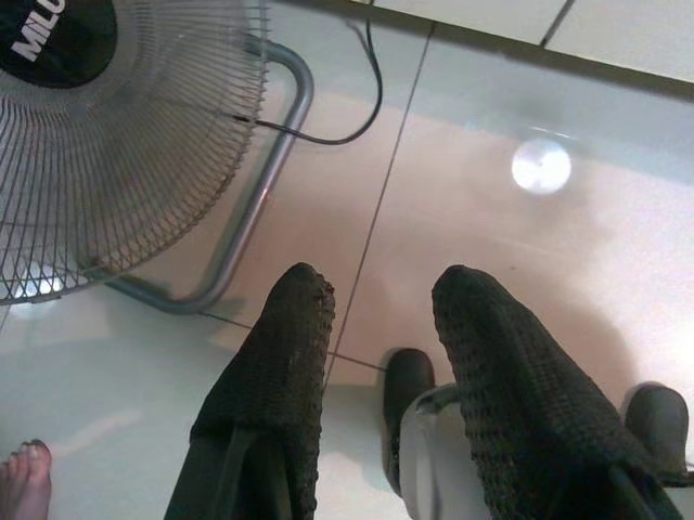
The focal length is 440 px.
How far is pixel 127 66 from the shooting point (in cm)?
35.1

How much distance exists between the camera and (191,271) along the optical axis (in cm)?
65.4

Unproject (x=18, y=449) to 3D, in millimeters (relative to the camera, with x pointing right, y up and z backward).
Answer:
(-494, -278, -647)

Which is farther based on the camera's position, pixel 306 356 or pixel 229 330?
pixel 229 330

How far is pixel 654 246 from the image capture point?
0.63m

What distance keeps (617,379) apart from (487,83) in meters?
0.47

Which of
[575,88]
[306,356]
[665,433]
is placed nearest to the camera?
[306,356]

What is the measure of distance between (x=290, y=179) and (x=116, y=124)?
32.1 centimetres

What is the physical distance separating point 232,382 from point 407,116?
0.66 m

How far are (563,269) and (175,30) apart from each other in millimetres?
566

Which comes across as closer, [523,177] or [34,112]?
[34,112]

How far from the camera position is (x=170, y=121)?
14.99 inches

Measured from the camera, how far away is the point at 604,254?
63.1cm

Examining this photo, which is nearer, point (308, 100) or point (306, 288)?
point (306, 288)

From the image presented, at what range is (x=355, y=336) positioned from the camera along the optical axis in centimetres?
64.2

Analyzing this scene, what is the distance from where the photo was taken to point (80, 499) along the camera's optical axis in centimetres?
64.2

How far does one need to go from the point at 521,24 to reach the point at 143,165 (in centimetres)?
51.5

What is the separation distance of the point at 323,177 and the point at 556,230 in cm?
35.5

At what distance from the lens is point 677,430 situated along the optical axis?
0.57 m

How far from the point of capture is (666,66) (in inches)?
22.85

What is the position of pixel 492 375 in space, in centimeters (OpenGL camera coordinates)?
(2.2, -1.8, -6.9)

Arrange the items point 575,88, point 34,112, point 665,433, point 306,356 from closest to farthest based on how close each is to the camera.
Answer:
point 306,356
point 34,112
point 665,433
point 575,88

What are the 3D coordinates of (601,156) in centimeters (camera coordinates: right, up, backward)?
(37.3, 15.7, -65.0)
